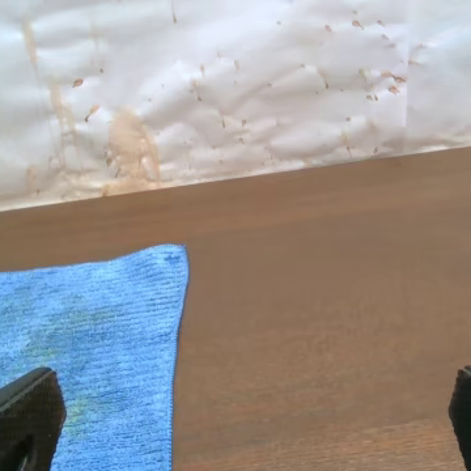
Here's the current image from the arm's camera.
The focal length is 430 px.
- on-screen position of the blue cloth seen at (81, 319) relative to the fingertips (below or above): above
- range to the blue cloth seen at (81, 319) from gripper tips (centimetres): 33
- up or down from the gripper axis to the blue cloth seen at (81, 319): down
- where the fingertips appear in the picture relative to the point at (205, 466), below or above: above
